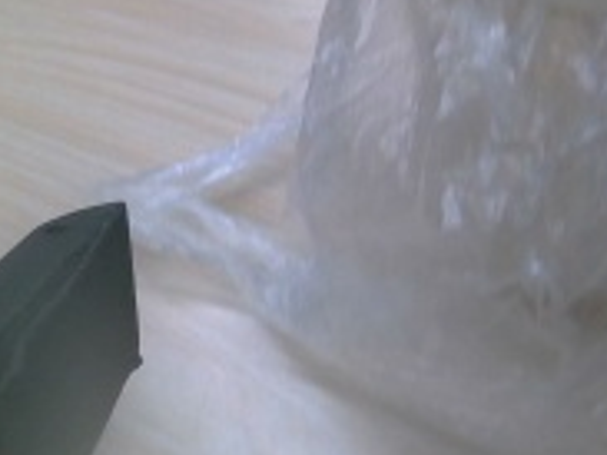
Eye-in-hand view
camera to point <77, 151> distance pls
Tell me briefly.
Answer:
Along the camera's viewing axis, point <77, 151> is 32.1 cm out.
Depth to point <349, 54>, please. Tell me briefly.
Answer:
In camera coordinates, point <349, 54> has a depth of 17.3 cm.
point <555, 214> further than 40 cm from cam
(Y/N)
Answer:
N.
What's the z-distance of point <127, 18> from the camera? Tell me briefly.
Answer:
Relative to the camera, point <127, 18> sits at a depth of 37.2 cm.
